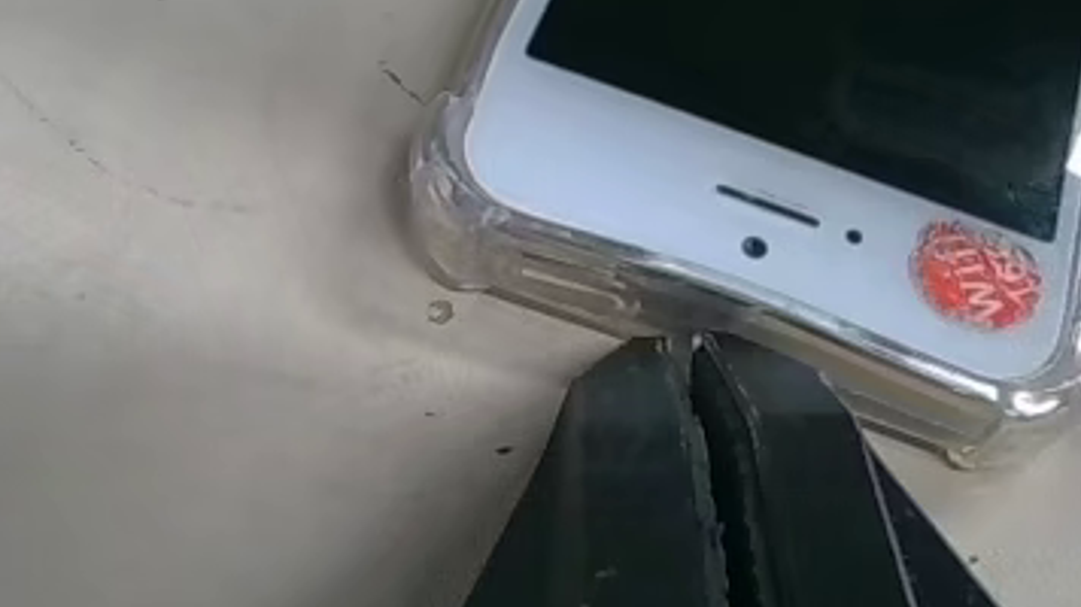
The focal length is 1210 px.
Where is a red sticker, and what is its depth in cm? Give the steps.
Pixel: (979, 280)
Endpoints: (916, 257), (1040, 298)
Size in the image = sqrt((1040 - 916)^2 + (298 - 257)^2) = 131 px
Actual size: about 1.1 cm
Depth = focal length * actual size / size in the image = 1210 * 1.1 / 131 = 10.2 cm
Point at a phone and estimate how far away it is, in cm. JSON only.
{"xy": [803, 59], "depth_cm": 11.2}
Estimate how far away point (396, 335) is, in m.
0.105
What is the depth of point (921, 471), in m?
0.104
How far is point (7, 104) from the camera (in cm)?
10.9
